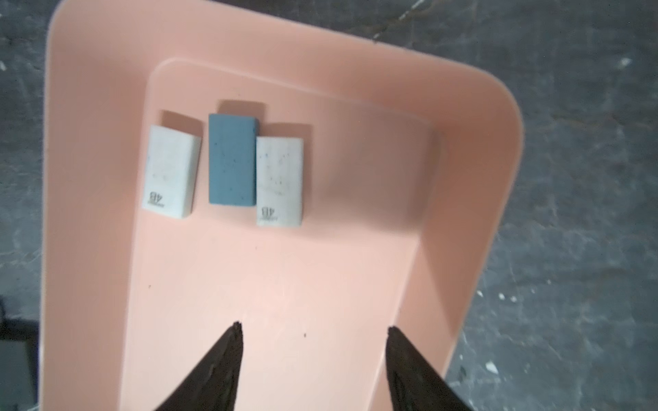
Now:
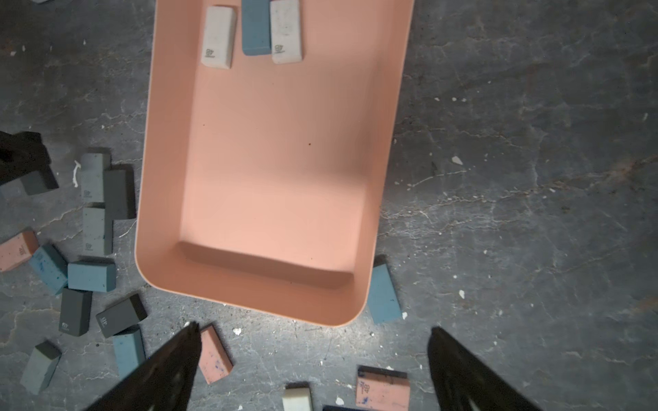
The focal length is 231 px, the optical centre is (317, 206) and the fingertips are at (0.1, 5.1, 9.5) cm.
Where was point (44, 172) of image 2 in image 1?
out of view
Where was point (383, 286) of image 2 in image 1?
out of view
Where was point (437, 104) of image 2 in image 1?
[479, 300]
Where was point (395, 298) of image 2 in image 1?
out of view
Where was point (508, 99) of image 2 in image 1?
[567, 306]
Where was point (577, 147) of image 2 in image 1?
[632, 369]
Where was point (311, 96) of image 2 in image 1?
[312, 275]
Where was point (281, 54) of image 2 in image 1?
[271, 221]
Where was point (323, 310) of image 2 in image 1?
out of view
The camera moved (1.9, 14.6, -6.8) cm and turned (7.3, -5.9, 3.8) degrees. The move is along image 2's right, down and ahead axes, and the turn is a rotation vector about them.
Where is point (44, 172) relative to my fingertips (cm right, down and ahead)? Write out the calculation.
In image 1: out of view, so can't triangulate
Depth ≈ 18.8 cm
Right of the camera ≈ -22.3 cm
Down from the camera ≈ -2.6 cm
From the fingertips = (right, down, depth) - fingertips = (-22.3, -2.6, 18.8) - (0.1, 5.1, 9.5) = (-22.4, -7.7, 9.3) cm
Would the fingertips close on that exact spot? no
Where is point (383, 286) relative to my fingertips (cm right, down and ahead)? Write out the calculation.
In image 1: out of view, so can't triangulate
Depth ≈ 19.7 cm
Right of the camera ≈ 5.6 cm
Down from the camera ≈ 6.4 cm
From the fingertips = (right, down, depth) - fingertips = (5.6, 6.4, 19.7) - (0.1, 5.1, 9.5) = (5.5, 1.3, 10.2) cm
Would the fingertips close on that exact spot? no
